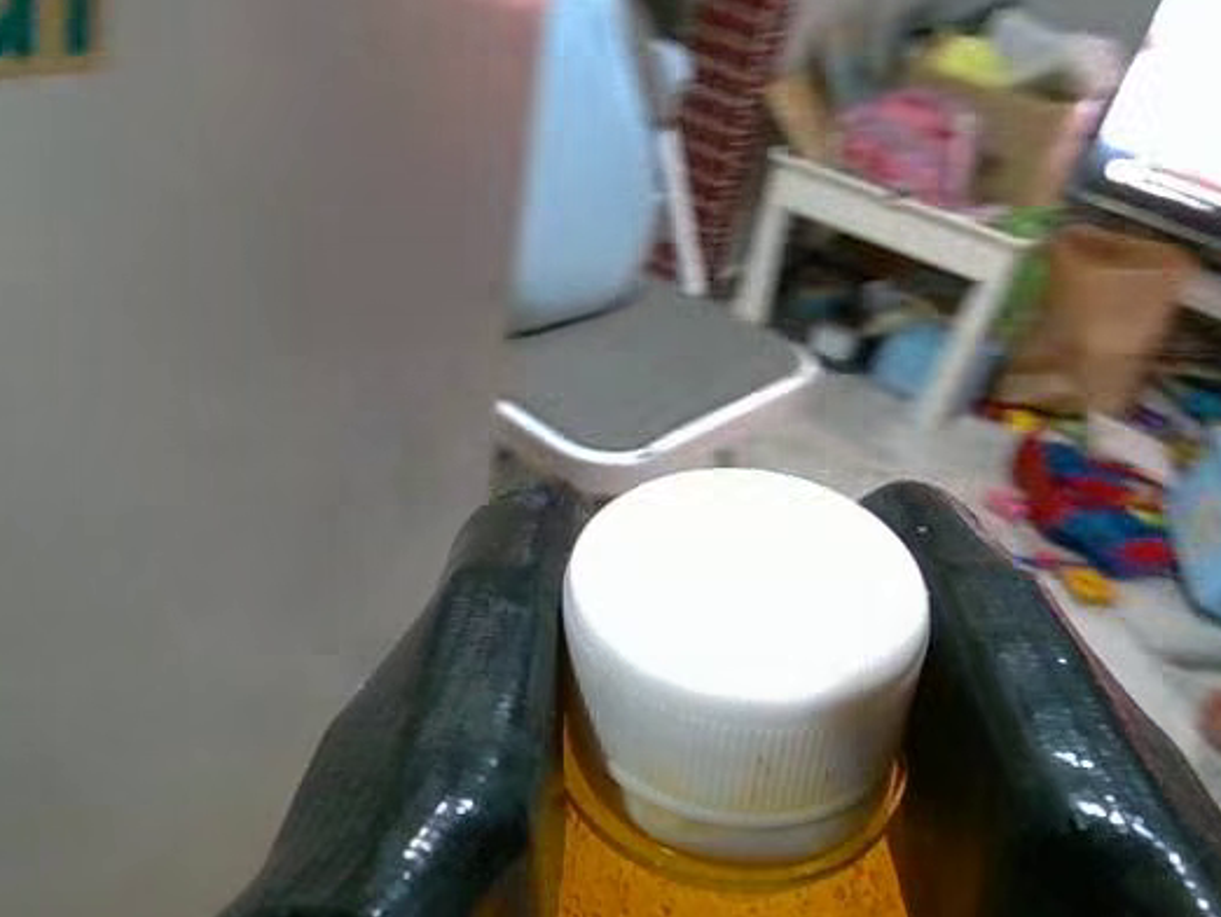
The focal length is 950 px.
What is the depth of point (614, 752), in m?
0.070
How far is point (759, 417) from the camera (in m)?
0.971
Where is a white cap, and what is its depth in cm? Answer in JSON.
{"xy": [749, 614], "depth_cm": 6.9}
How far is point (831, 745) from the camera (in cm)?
6.6
